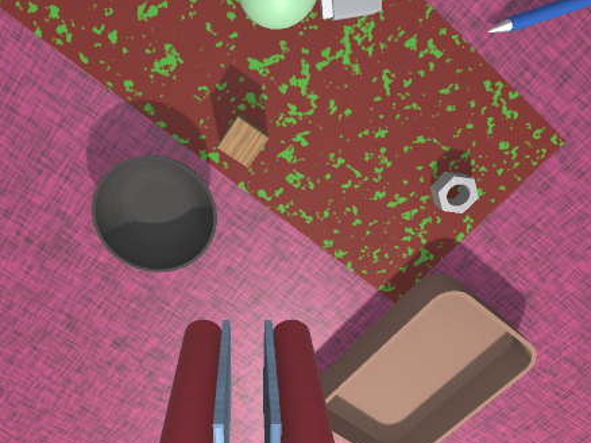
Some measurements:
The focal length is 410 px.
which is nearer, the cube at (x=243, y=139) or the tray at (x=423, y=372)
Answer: It's the cube.
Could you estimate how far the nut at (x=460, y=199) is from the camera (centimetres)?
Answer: The camera is 39.5 cm from the nut at (x=460, y=199).
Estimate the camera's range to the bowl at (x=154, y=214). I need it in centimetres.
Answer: Approximately 36.9 cm.
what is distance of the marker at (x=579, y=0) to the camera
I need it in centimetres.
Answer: Somewhere near 34.1 cm.
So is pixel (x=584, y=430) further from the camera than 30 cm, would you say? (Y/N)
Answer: Y
